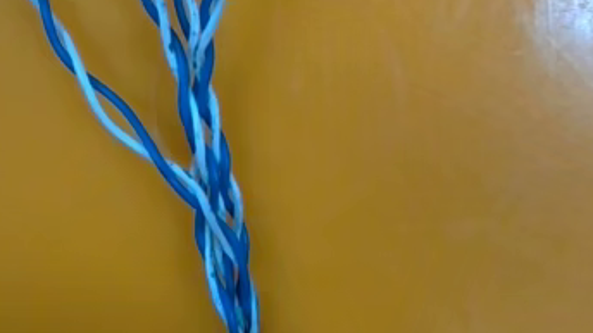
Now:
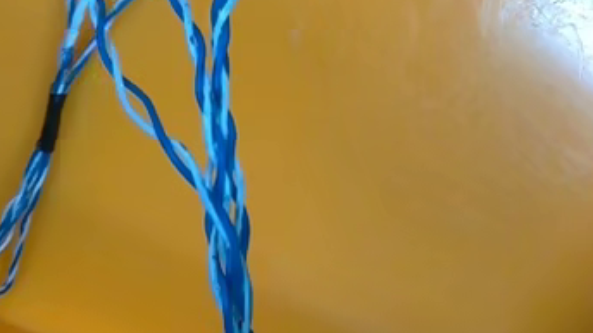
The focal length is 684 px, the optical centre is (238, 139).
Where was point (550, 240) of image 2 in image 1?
out of view
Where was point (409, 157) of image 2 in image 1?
out of view
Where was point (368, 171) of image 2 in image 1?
out of view
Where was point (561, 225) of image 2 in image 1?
out of view
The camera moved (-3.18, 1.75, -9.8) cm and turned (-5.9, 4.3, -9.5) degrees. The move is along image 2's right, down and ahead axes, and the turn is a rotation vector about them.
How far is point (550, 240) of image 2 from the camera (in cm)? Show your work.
Same point in image 1: out of view, so can't triangulate
Depth by eye ≈ 21.1 cm
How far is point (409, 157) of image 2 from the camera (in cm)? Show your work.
Same point in image 1: out of view, so can't triangulate
Depth by eye ≈ 19.9 cm
